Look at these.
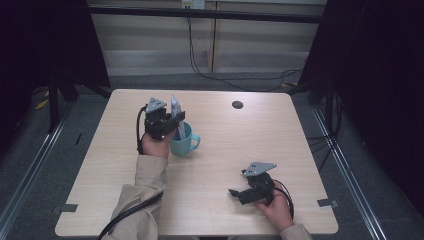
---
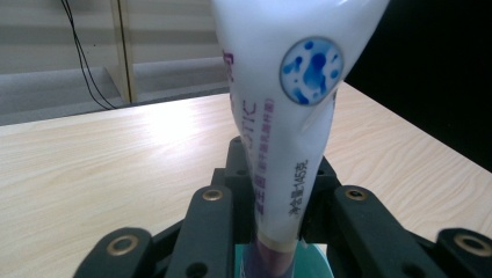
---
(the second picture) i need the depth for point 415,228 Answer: I'd estimate 11.5 inches.
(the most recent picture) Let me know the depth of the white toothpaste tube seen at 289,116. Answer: That's 2.2 inches.
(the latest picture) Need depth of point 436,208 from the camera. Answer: I'd say 12.7 inches.
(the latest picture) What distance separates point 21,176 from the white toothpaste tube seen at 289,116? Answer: About 12.1 inches apart.
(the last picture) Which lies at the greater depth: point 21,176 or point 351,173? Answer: Point 351,173 is more distant.
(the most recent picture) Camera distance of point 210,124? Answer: The depth is 14.7 inches.
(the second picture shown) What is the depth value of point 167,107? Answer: Close to 15.2 inches.
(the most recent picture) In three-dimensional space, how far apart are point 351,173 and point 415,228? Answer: Around 3.7 inches.
